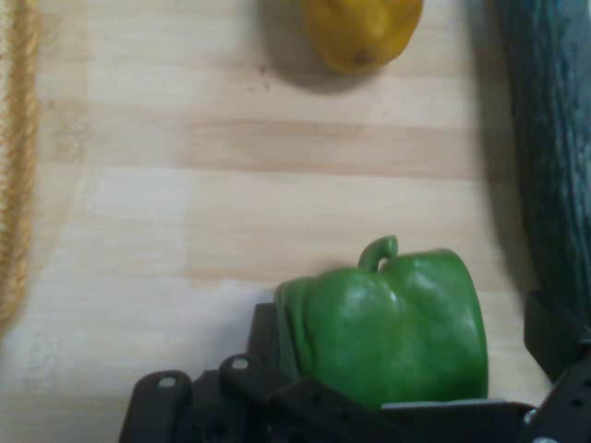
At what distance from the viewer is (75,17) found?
252mm

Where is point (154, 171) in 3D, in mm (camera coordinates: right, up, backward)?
(-60, 21, -239)

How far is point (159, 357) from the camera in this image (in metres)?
0.224

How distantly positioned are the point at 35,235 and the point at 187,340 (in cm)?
7.6

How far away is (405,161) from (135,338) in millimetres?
135

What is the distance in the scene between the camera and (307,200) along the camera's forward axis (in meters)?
0.239

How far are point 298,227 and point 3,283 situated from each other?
0.117 m

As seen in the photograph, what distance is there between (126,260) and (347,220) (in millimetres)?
94

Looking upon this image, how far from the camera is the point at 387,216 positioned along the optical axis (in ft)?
0.782

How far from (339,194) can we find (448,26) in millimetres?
94

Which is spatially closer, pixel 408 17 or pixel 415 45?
pixel 408 17

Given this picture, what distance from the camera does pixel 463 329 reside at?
0.527 feet

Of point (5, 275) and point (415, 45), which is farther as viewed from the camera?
point (415, 45)

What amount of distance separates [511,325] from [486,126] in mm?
86

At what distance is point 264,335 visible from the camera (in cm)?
15.1

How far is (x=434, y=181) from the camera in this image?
24.2 cm

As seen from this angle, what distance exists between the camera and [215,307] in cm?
22.8

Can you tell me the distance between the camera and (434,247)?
23.6 centimetres

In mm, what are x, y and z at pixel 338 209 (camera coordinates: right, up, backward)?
(18, 5, -238)

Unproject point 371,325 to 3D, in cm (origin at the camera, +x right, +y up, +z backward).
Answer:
(2.1, -3.0, -15.9)
